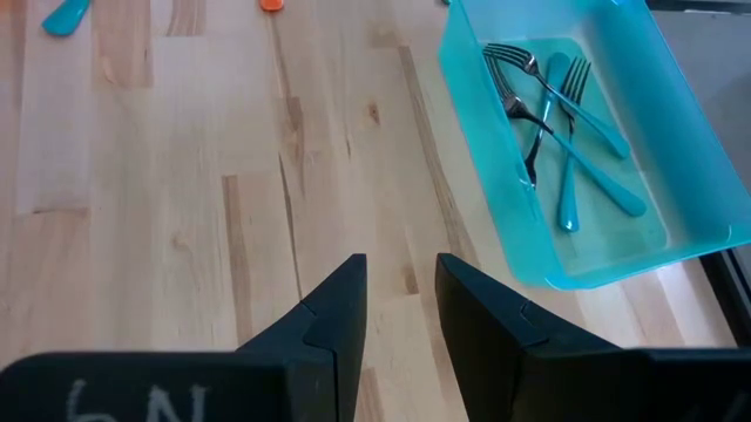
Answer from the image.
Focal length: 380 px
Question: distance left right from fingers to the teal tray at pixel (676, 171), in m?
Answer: 0.264 metres to the right, roughly.

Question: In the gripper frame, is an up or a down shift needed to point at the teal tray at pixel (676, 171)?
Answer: Move down.

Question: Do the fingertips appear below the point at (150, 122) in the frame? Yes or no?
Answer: Yes.

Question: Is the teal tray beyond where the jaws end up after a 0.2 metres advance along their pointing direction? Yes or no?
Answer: Yes

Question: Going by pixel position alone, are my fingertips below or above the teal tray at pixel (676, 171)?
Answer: The fingertips appear below the teal tray at pixel (676, 171) in the photo.

